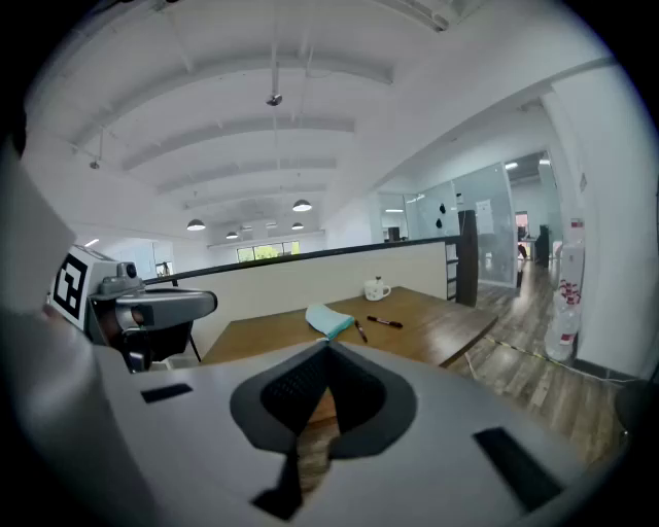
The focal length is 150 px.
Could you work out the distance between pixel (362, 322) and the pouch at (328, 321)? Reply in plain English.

That's roughly 0.13m.

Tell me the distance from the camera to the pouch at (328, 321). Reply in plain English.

Estimated at 0.54m.

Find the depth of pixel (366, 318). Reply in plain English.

I'd estimate 0.60m.

